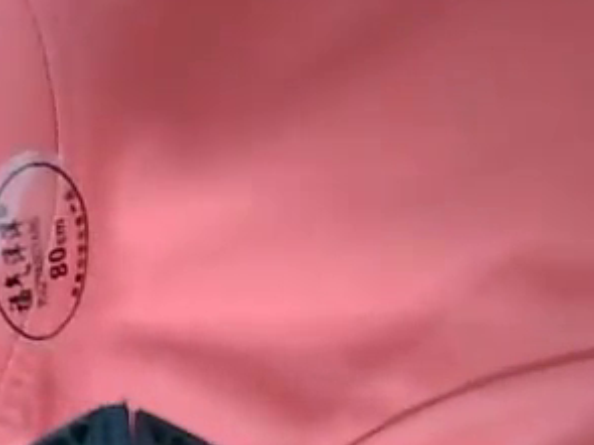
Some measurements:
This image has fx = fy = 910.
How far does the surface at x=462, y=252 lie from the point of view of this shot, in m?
Measured from the camera, the surface at x=462, y=252 is 0.165 m away.
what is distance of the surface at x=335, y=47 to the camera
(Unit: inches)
The distance between the lens and the surface at x=335, y=47 is 6.5 in.
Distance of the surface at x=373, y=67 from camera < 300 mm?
Yep
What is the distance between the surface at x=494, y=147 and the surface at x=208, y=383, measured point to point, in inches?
The distance from the surface at x=494, y=147 to the surface at x=208, y=383 is 2.6 in.
